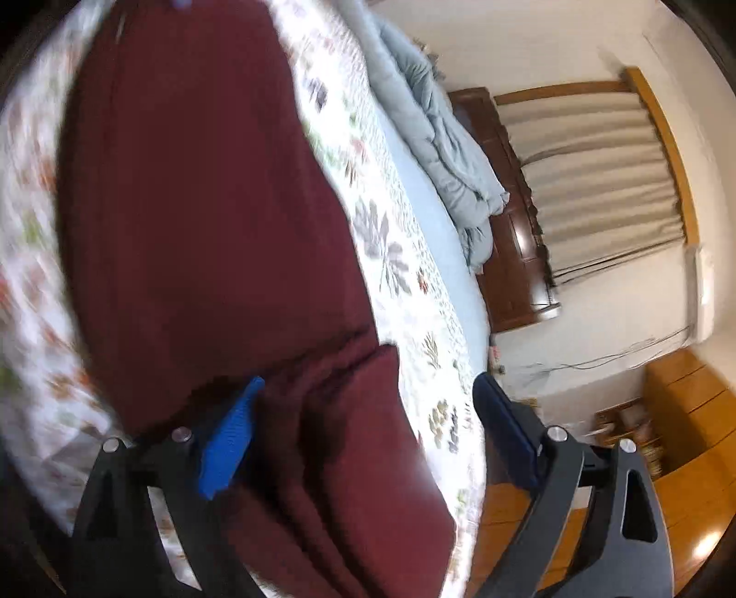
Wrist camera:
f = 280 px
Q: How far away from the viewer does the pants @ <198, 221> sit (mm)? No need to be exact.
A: 109 millimeters.
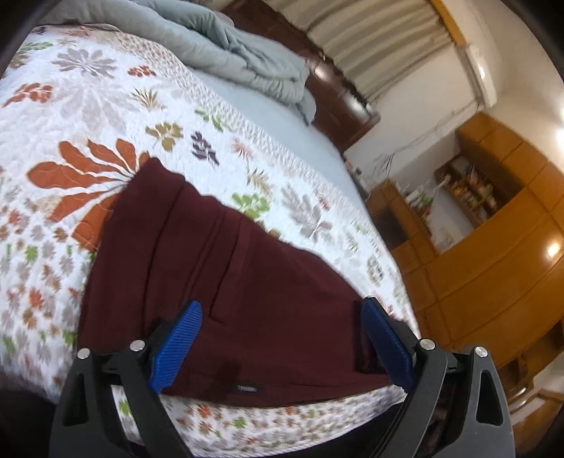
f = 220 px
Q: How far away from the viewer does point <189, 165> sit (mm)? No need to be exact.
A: 269 millimeters.
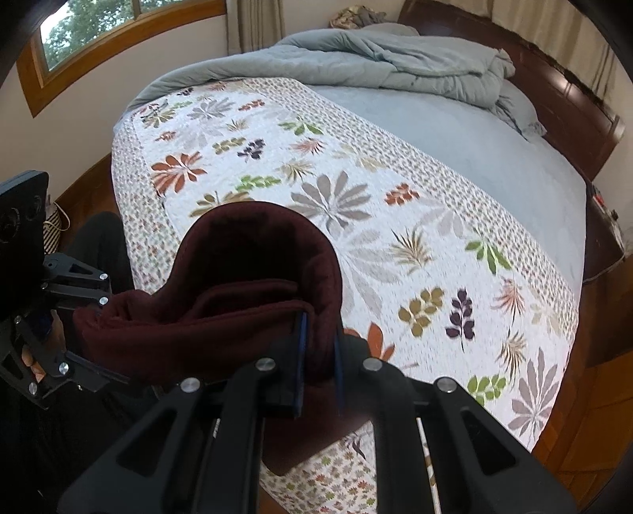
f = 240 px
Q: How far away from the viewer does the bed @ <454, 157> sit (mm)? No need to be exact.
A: 602 millimeters.
